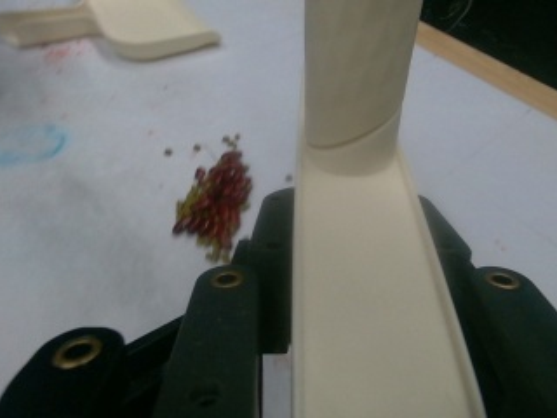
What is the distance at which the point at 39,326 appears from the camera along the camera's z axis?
20.8cm

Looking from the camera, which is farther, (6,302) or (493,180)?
(493,180)

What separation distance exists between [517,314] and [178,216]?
0.730 ft

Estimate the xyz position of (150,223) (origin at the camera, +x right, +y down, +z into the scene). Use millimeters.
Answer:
(-82, 10, 252)

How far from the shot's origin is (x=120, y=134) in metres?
0.306

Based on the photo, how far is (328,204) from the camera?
89mm

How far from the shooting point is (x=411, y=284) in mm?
73

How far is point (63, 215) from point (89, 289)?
0.062 meters

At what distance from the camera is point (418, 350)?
0.212 feet

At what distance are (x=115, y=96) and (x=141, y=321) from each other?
8.41 inches

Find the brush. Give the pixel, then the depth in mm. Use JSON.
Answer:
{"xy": [362, 262], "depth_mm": 78}

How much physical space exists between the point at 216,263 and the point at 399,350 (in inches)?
7.05

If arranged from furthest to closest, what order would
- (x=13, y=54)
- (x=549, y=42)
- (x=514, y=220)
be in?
1. (x=549, y=42)
2. (x=13, y=54)
3. (x=514, y=220)

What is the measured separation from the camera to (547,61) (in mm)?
1449

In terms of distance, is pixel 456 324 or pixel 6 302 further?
pixel 6 302

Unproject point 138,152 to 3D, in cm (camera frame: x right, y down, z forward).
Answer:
(-10.4, -4.3, 29.5)

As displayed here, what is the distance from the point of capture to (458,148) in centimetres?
31.2

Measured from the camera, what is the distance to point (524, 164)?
0.303 m
